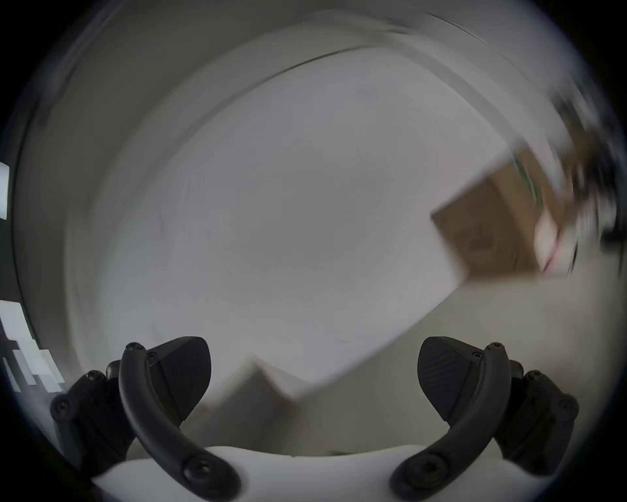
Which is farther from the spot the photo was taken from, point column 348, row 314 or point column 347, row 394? That's point column 348, row 314.
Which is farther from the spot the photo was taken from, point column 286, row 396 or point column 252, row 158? That's point column 252, row 158.
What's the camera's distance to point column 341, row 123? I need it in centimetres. Close to 125.7 cm.
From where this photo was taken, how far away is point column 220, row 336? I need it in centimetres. About 120.5 cm.
